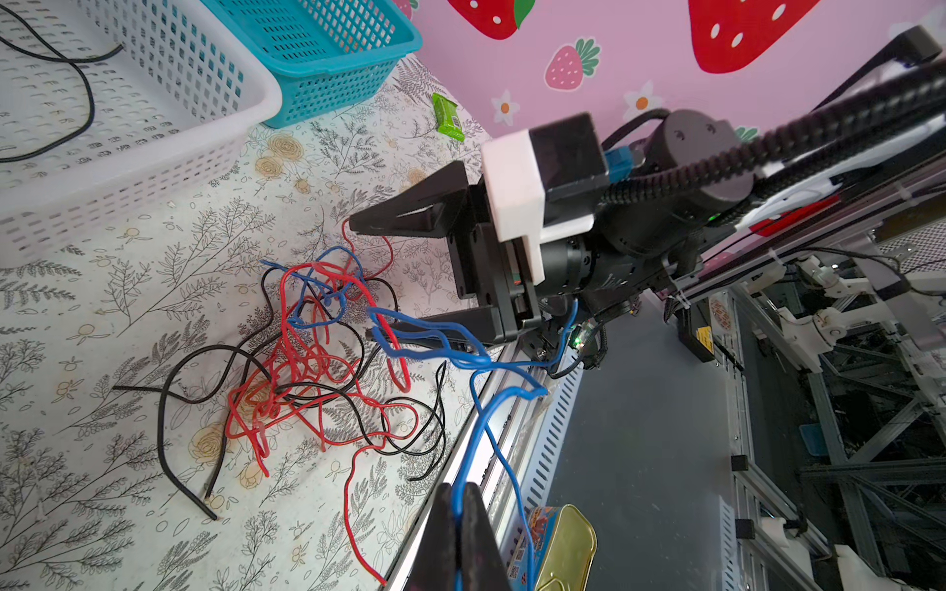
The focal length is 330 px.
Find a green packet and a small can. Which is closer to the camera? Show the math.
Green packet: at (445, 107), depth ≈ 57.9 cm
Small can: at (563, 532), depth ≈ 34.0 cm
Compare the depths: 34.0 < 57.9
Answer: small can
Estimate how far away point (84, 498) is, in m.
0.219
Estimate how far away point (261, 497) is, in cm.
26.4
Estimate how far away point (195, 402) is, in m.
0.267
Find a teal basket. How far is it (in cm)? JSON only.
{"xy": [307, 42], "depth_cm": 48.9}
